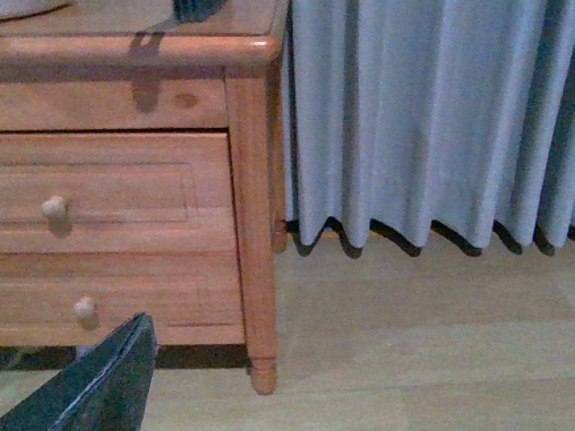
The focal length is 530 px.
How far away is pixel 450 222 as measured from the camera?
98.6 centimetres

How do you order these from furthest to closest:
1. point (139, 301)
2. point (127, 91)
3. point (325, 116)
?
point (325, 116)
point (139, 301)
point (127, 91)

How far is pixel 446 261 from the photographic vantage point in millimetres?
1060

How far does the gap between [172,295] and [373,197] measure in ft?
1.474

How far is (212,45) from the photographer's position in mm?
475

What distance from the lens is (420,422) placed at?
2.404ft

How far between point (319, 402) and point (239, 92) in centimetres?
47.8

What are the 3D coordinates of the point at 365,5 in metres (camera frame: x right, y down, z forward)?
(0.118, -0.314, 0.779)

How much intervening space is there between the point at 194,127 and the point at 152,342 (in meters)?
0.449

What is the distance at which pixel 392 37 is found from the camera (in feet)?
2.659

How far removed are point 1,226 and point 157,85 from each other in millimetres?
247

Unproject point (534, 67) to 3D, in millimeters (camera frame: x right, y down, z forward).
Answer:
(396, -237, 813)

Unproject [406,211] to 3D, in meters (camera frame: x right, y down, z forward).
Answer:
(0.221, -0.007, 0.959)

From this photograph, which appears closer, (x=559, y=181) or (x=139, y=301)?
(x=139, y=301)

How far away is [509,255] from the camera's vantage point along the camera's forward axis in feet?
3.504

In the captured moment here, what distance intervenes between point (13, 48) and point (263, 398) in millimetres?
552

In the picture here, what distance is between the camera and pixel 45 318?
664 mm

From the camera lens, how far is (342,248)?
111.2 cm

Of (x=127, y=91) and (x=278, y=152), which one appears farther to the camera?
(x=278, y=152)

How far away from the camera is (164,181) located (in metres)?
0.563

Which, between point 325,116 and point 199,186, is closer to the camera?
point 199,186

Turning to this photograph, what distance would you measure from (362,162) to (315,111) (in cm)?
11.9

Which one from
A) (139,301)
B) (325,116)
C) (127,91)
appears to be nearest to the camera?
(127,91)
